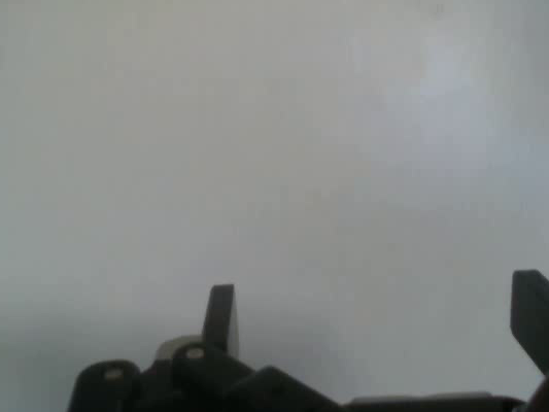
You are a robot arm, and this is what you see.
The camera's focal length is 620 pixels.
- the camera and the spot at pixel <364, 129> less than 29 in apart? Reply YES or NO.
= YES
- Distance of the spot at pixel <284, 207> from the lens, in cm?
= 33.0
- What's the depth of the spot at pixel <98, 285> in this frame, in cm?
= 32.4
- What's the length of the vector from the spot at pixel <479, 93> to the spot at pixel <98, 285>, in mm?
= 225
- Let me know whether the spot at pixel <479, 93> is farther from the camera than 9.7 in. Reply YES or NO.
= YES
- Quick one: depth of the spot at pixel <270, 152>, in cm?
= 32.8
